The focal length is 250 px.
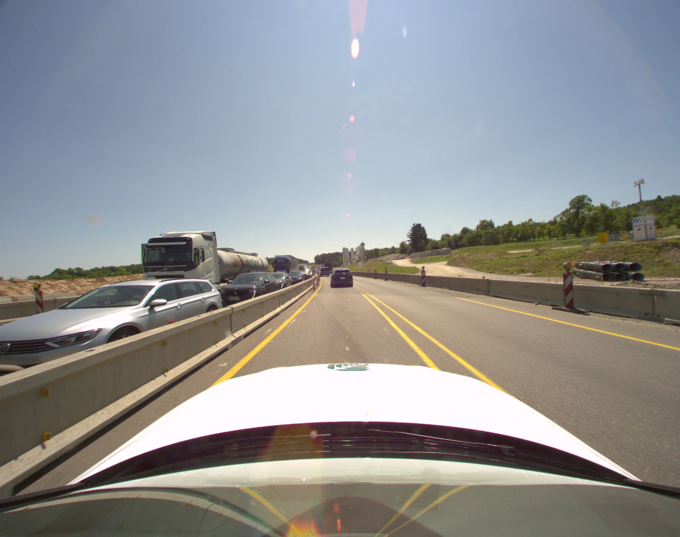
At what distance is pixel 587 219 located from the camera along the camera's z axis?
79232 mm

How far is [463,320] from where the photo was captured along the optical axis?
22.8 feet

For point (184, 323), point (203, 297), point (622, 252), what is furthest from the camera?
point (622, 252)

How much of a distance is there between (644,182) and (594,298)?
1280 inches

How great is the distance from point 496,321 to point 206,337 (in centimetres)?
676

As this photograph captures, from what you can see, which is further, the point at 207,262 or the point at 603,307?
the point at 207,262

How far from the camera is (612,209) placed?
68977 millimetres

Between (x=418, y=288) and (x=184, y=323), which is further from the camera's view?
(x=418, y=288)

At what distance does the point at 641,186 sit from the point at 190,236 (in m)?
42.7

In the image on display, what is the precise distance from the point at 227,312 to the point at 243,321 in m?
1.02

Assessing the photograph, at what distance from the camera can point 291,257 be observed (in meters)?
42.7

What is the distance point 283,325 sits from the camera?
718 centimetres

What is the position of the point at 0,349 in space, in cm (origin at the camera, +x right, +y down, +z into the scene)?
(-468, 111, 345)

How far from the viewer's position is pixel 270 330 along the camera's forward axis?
674 cm

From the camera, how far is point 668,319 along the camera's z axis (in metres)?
5.86

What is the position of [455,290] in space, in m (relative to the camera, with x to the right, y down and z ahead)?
(6.45, 1.36, 14.77)

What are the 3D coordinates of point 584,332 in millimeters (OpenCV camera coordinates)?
(5093, 1375, 5403)

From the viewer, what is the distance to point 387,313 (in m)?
8.40

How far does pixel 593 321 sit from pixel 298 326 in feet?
24.6

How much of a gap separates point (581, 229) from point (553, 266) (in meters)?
71.0

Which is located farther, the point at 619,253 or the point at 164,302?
the point at 619,253

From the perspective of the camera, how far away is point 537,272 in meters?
30.6

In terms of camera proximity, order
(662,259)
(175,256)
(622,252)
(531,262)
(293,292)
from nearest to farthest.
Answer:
(293,292) → (175,256) → (662,259) → (622,252) → (531,262)
